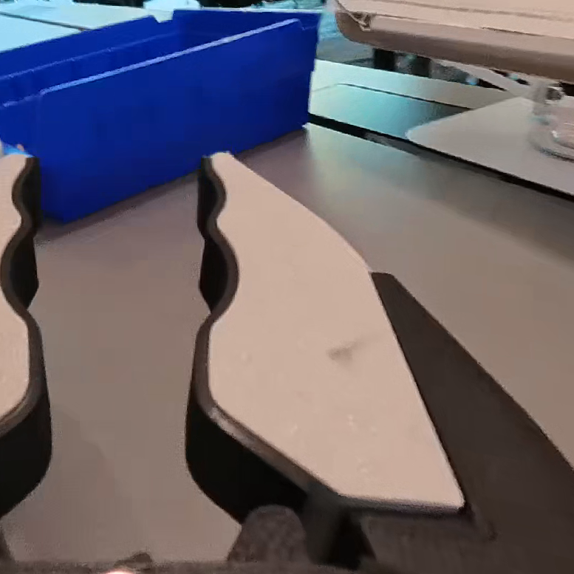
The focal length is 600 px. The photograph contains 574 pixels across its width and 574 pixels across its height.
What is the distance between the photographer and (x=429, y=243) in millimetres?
383

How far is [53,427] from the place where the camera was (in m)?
0.25

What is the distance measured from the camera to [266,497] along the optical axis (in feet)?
0.25

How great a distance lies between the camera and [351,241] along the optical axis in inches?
15.22

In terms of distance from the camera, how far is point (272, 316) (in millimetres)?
89

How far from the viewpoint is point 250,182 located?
11.6 cm

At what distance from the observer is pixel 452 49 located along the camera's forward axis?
1.296 ft

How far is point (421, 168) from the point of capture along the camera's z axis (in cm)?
47.8

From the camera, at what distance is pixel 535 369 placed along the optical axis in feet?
0.97
